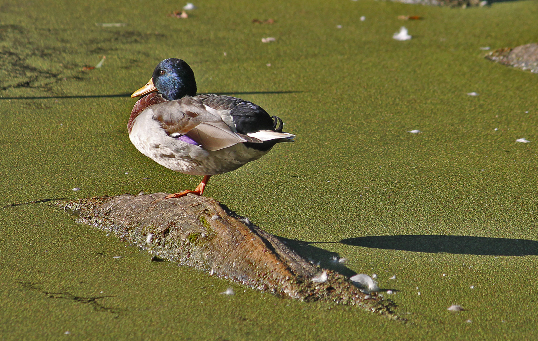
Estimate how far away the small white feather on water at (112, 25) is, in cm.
1831.7
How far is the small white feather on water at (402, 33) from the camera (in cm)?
1841.3
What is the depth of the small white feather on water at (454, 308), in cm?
1548.0
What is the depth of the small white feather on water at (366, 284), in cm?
1552.8
